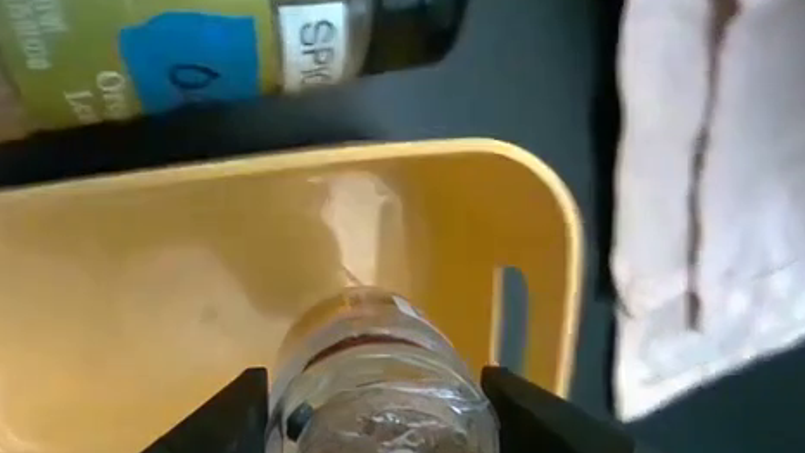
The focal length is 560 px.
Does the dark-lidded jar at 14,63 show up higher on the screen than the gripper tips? yes
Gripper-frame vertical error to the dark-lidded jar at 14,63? up by 60 millimeters
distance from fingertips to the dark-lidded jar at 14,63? approx 87 millimeters
